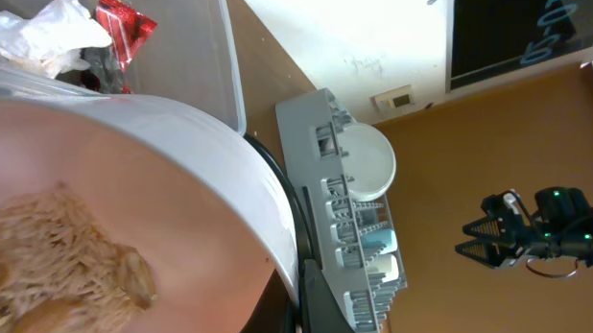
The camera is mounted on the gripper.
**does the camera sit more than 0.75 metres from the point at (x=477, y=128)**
Yes

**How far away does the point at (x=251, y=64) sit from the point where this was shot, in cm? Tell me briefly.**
In this image, the depth of the point at (x=251, y=64) is roughly 54.1 centimetres.

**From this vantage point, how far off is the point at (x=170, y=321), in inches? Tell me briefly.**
Relative to the camera, the point at (x=170, y=321) sits at a depth of 5.3 inches.

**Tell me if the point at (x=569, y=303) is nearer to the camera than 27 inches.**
No

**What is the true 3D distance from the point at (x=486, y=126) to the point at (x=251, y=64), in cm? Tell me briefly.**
From the point at (x=486, y=126) to the point at (x=251, y=64) it is 90.8 centimetres.

